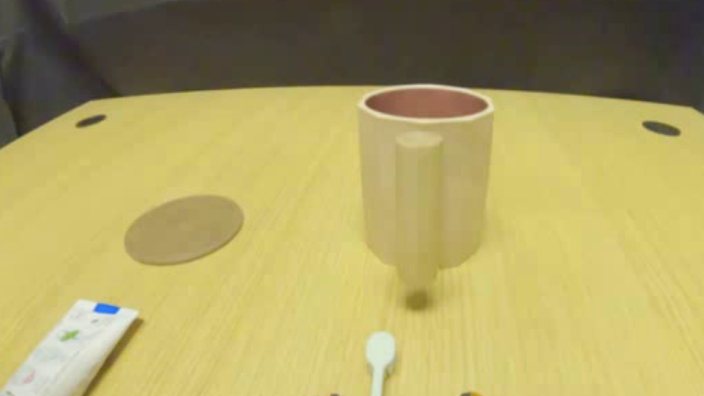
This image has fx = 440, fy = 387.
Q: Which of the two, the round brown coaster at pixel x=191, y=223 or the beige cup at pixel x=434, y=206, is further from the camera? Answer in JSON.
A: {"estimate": "round brown coaster"}
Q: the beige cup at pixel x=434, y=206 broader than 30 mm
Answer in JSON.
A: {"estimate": true}
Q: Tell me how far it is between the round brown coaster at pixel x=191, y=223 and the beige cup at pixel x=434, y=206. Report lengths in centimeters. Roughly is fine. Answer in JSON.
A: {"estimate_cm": 20}
